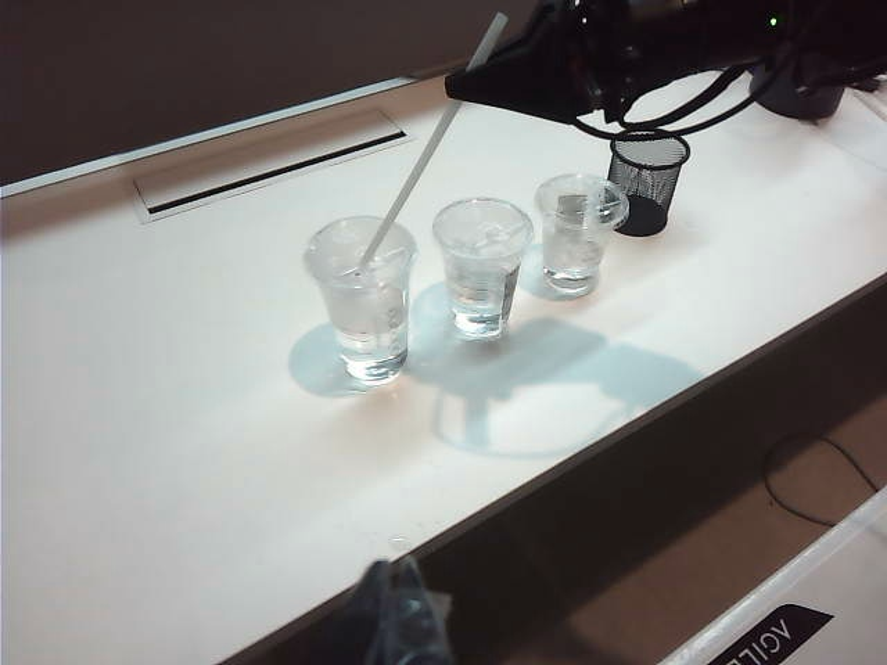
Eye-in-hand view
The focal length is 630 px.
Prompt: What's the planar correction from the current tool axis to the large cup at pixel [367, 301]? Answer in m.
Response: 0.068 left; 0.153 down

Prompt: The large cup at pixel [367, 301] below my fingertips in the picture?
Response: no

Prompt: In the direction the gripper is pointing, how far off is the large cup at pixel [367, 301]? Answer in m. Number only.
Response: 0.411

